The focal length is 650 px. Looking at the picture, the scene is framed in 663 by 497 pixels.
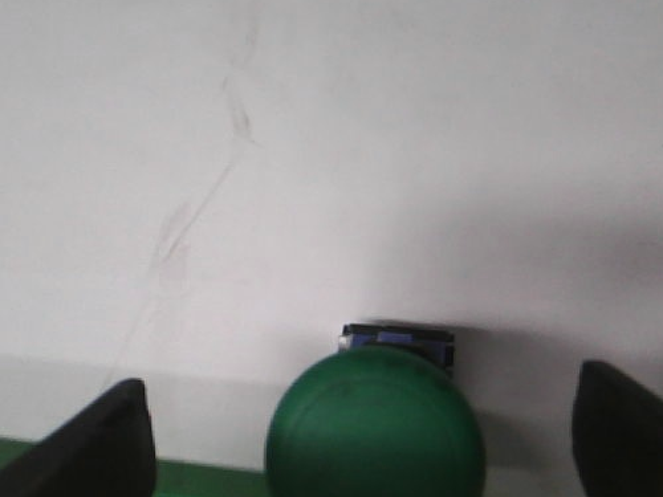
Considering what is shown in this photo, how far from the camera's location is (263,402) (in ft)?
0.64

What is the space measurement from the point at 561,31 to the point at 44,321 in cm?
18.1

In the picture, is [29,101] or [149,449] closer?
[149,449]

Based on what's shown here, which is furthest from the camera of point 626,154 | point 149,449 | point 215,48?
point 215,48

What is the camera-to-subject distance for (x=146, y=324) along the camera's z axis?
0.670 ft

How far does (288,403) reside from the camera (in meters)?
0.12

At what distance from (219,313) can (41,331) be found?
56mm

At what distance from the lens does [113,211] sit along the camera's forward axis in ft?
0.69

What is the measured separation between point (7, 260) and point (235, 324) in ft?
0.25

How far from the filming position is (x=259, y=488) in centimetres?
19.1

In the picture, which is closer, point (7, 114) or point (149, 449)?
point (149, 449)

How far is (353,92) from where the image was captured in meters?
0.20

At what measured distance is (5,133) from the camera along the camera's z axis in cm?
21.6

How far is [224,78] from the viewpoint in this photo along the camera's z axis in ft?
0.68

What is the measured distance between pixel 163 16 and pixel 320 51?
0.171ft

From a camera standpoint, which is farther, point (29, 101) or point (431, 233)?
point (29, 101)

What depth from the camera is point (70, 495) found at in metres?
0.09

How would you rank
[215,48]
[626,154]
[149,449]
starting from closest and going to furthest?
[149,449] → [626,154] → [215,48]

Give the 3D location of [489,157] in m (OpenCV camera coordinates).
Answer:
(0.047, -0.027, 0.193)

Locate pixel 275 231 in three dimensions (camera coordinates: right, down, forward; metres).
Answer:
(-0.017, -0.005, 0.201)

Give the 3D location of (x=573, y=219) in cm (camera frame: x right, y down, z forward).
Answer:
(7.1, -0.9, 18.9)

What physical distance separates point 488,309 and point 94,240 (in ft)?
0.41

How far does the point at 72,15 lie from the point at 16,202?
2.47 inches
